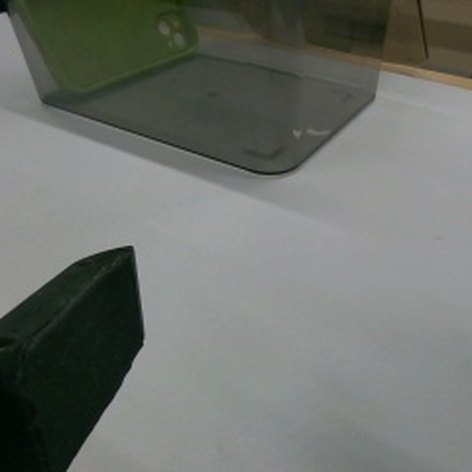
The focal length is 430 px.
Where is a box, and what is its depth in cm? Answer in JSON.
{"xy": [207, 79], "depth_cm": 23.1}
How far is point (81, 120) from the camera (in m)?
0.304
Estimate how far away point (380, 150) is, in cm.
28.5
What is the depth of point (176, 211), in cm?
22.6
